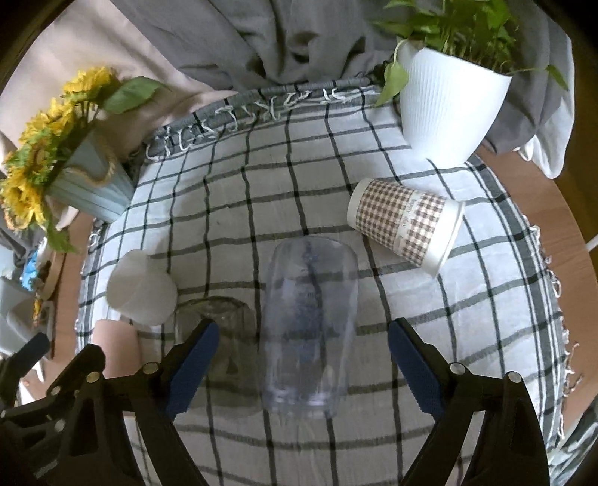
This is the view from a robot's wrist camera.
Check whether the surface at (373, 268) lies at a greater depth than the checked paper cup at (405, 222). yes
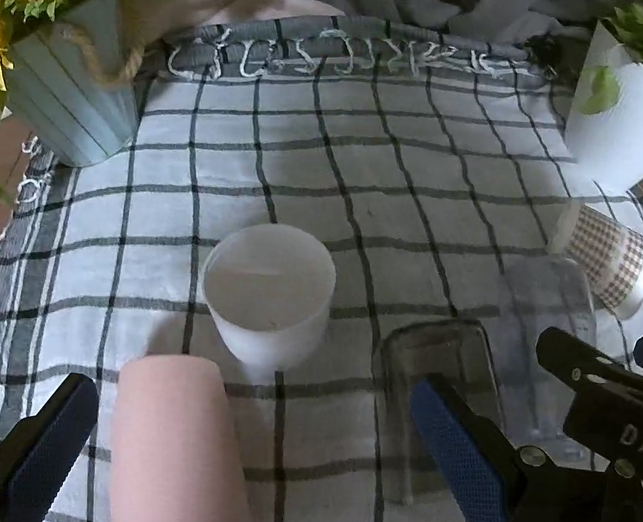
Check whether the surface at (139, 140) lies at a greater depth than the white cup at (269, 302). yes
